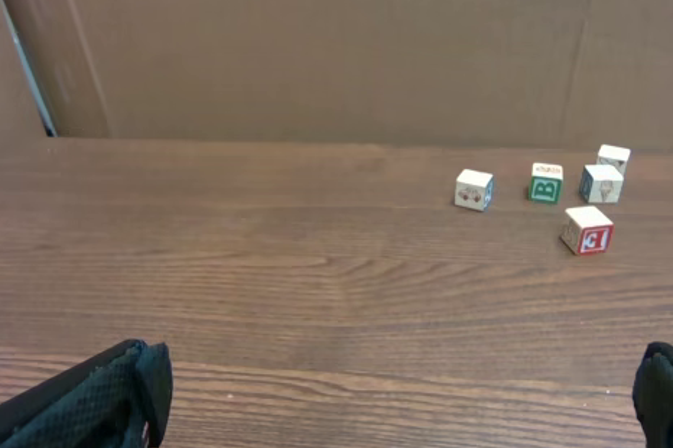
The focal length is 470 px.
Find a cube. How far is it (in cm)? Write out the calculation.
Position in the image: (588, 229)
Edges: (587, 207), (587, 253)
Size in pixels = 253 - 207 = 46 px
Actual size ≈ 4.1 cm
Depth = focal length * actual size / size in pixels = 470 * 4.1 / 46 = 41.9 cm
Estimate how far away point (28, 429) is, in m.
0.062
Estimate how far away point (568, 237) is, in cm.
41.6
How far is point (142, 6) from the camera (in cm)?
61.2
